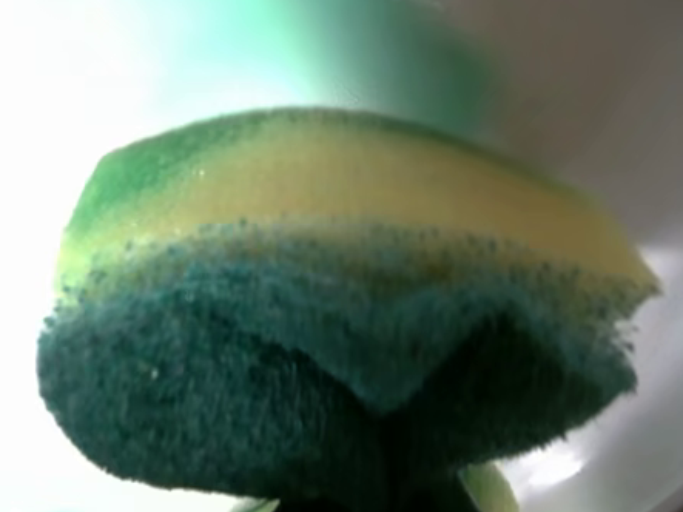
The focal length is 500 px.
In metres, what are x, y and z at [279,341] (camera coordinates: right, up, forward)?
(-0.008, -0.012, 0.070)

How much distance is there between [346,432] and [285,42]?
0.056 m

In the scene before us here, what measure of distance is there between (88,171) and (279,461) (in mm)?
52

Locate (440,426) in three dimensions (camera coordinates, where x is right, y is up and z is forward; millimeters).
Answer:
(14, -24, 69)

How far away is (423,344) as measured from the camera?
0.067m

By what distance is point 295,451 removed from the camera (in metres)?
0.071

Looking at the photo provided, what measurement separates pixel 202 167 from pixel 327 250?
0.023 meters

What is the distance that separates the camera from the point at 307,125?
70mm

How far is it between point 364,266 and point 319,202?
0.033 feet

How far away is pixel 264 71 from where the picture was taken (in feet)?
0.242

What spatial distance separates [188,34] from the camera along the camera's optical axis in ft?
0.231

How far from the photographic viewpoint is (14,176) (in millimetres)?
80

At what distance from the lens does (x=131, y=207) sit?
3.01 inches

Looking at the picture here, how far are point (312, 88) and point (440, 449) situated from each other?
0.181 feet

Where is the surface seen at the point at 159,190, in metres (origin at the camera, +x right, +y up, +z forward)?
(-0.026, 0.010, 0.075)

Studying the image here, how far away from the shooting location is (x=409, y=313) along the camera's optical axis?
65mm

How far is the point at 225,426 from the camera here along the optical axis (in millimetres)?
74

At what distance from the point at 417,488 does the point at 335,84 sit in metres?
0.057
